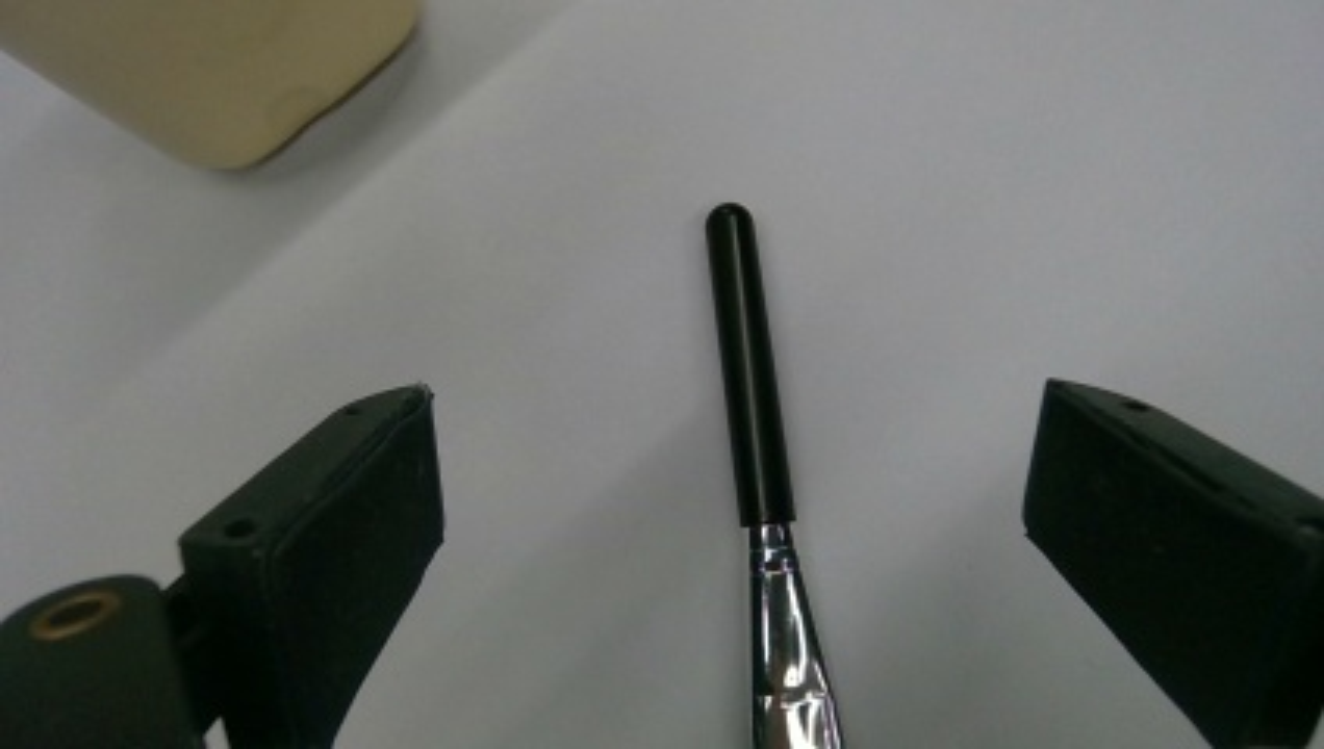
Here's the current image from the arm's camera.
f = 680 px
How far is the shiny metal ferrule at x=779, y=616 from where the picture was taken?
roughly 0.139 metres

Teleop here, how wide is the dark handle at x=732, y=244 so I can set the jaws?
roughly 0.011 metres

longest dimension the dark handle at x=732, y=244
roughly 0.072 metres

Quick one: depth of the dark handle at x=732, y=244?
roughly 0.156 metres

